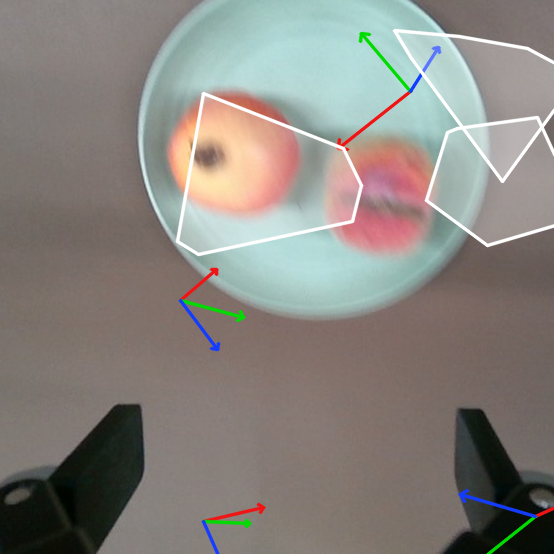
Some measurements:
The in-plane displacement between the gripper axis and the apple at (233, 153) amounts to 0.047 meters to the left and 0.084 meters up.
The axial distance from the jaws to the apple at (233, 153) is 0.143 meters.
